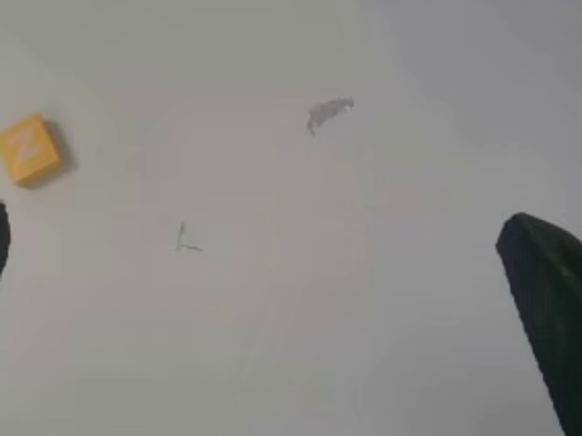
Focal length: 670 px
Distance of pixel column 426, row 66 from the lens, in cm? 38.8 centimetres
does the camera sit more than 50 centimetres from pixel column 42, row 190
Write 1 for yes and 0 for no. 0
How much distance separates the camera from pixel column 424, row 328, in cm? 37.0 centimetres
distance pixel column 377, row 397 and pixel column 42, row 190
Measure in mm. 218 millimetres
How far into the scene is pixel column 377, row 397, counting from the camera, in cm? 36.3 centimetres
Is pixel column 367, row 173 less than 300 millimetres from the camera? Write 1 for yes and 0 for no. 0
